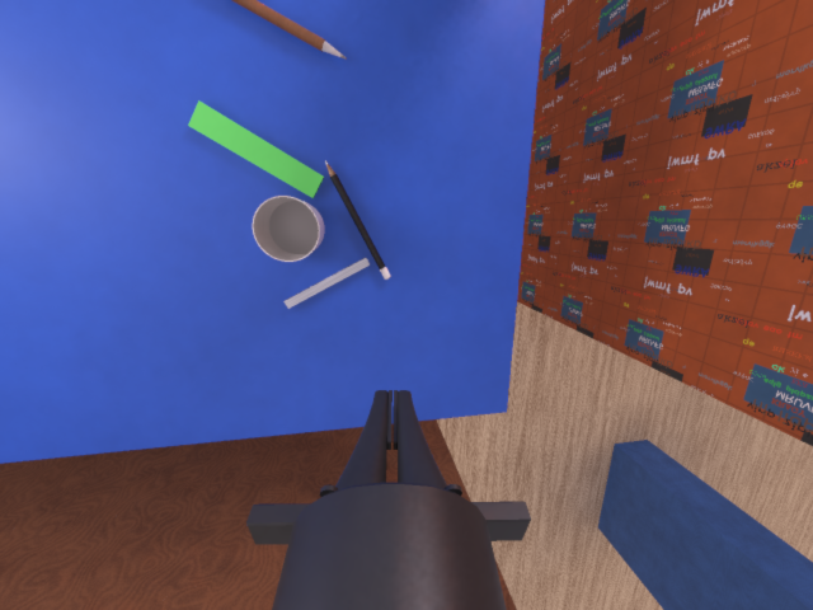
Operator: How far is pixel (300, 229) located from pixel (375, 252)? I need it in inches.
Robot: 3
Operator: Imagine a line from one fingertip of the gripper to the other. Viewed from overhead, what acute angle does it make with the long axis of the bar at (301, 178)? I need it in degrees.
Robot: 29
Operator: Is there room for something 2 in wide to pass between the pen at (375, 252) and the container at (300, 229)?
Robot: No
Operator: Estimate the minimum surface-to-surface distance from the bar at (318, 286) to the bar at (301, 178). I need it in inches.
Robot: 3
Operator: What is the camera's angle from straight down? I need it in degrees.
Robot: 18
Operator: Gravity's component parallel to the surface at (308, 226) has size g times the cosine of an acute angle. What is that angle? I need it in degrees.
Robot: 90
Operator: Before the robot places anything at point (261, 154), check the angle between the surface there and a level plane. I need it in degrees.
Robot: 0
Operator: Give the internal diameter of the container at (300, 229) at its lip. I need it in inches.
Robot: 2
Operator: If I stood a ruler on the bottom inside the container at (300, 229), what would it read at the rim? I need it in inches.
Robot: 2
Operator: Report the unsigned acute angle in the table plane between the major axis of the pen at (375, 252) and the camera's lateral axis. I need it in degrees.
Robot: 63
